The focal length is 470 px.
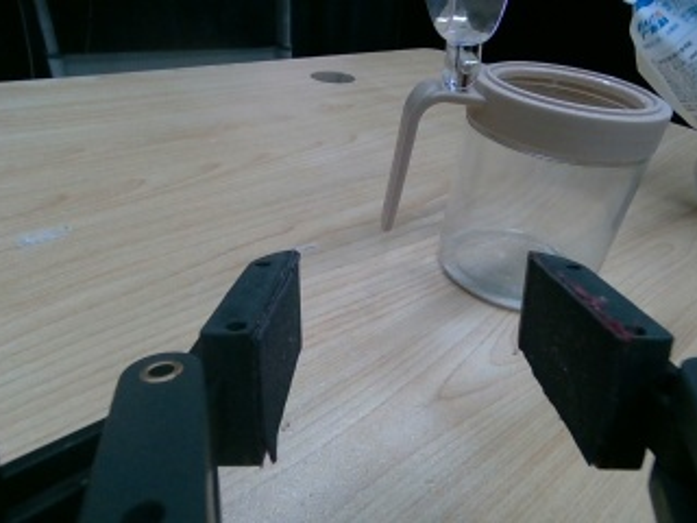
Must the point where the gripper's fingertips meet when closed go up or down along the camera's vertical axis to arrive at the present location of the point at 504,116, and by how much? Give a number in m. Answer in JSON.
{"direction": "up", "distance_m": 0.062}

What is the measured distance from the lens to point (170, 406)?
6.1 centimetres

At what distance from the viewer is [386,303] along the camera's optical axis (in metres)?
0.215

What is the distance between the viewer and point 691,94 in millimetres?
279

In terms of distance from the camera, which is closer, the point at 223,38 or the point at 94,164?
the point at 94,164

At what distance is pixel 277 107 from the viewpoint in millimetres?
424

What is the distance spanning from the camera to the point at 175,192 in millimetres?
283

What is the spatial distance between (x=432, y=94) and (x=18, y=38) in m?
1.728

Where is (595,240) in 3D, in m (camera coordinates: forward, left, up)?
(0.198, -0.106, 0.009)

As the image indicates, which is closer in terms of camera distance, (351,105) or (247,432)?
(247,432)

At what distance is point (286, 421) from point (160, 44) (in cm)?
172.6

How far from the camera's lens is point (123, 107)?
0.391 metres

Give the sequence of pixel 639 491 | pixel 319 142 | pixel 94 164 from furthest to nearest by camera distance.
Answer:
pixel 319 142
pixel 94 164
pixel 639 491

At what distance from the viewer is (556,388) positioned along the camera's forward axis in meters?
0.088

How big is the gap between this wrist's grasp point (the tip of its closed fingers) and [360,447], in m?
0.069

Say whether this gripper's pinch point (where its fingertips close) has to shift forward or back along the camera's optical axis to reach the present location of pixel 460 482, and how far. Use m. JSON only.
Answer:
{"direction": "forward", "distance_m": 0.034}

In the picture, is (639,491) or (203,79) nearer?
(639,491)

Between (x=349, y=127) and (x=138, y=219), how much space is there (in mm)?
202

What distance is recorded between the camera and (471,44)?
177 mm

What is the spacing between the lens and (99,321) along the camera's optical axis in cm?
19.4

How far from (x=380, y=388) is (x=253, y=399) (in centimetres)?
10.9

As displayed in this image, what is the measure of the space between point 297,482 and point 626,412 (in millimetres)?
104

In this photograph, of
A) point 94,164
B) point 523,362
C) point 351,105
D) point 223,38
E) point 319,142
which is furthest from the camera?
point 223,38

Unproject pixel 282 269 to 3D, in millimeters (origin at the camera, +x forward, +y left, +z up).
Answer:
(93, 13, -1)

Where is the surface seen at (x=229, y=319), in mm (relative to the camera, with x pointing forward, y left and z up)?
(75, 18, -9)

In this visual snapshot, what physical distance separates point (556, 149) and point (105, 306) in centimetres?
19.0

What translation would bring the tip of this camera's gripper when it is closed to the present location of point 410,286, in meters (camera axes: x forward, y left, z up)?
(0.114, -0.016, -0.004)
